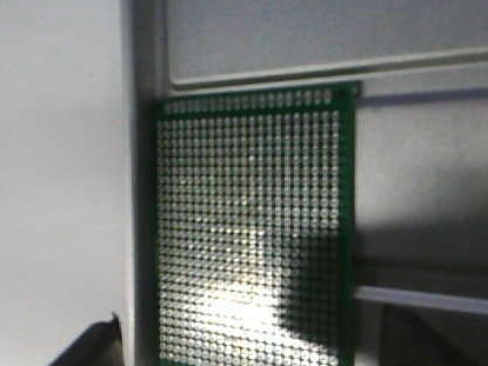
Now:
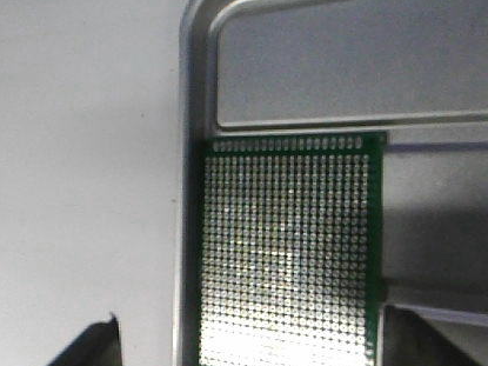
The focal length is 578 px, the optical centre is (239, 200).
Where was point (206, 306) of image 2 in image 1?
[164, 293]
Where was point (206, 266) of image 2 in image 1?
[163, 248]
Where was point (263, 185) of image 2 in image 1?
[222, 152]
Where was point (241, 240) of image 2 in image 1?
[200, 217]
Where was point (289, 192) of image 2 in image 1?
[250, 159]
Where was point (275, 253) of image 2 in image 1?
[237, 231]
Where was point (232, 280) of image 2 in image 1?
[191, 263]
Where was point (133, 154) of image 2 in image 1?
[82, 122]
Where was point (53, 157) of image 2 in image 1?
[0, 128]
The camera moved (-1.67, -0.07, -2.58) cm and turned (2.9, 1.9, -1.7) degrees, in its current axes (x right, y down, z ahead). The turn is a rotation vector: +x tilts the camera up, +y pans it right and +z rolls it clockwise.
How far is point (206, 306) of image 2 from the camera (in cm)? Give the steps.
Match in image 1: (164, 293)
Lens distortion: small
Corrected for the turn = (164, 293) rotated by (-2.9, -1.9, 1.7) degrees = (140, 321)
Disparity in x = 140 − 206 = -66 px
Pixels from centre = 140 − 239 = -99 px
Depth = (focal length × move right − pixels from centre × move ahead) / disparity = (578 × (-1.67) − (-99) × (-2.58)) / (-66) = (-965.26 − 255.42) / (-66) = -1220.68 / (-66) = 18.5 cm
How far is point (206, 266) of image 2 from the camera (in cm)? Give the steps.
Match in image 1: (163, 248)
Lens distortion: small
Corrected for the turn = (163, 248) rotated by (-2.9, -1.9, 1.7) degrees = (141, 275)
Disparity in x = 141 − 206 = -65 px
Pixels from centre = 141 − 239 = -98 px
Depth = (focal length × move right − pixels from centre × move ahead) / disparity = (578 × (-1.67) − (-98) × (-2.58)) / (-65) = (-965.26 − 252.84) / (-65) = -1218.1 / (-65) = 18.7 cm
